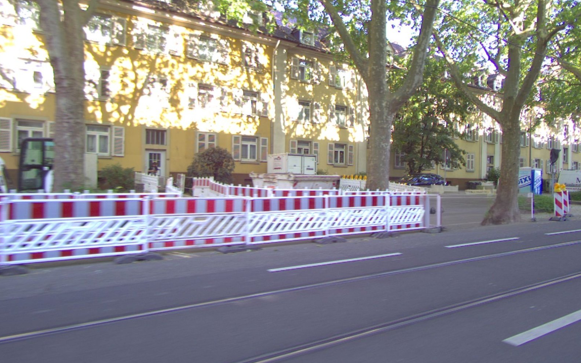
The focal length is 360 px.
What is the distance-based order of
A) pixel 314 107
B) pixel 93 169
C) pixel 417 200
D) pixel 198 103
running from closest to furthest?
1. pixel 417 200
2. pixel 93 169
3. pixel 198 103
4. pixel 314 107

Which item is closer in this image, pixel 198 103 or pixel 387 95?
pixel 387 95

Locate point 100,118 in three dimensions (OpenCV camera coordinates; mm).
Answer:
(-10218, -3271, 18944)

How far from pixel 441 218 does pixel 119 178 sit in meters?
14.2

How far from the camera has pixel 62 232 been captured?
706 centimetres

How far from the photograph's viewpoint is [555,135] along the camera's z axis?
1887 inches

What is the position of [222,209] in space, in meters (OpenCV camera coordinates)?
(-1.39, 0.55, 7.34)

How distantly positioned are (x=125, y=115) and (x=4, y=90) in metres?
5.44

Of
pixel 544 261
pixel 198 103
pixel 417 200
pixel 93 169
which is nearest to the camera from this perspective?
pixel 544 261

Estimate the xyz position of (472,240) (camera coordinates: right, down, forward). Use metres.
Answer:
(4.25, 1.33, 8.66)

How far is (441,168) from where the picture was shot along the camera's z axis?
35666 millimetres

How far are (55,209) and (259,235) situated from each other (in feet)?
12.4

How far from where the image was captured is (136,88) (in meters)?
19.9

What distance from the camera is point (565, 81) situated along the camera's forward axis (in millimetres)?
27704

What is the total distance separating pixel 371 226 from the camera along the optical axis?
9.59 meters

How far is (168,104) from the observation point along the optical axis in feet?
68.6

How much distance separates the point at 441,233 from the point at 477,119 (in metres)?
33.5

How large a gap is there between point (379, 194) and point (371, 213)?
1687 millimetres

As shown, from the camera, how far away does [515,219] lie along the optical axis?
13.1 metres

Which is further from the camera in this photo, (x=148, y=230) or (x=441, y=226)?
(x=441, y=226)

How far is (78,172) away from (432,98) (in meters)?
26.1

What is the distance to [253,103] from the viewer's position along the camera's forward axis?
2453 cm

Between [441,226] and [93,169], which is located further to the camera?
[93,169]
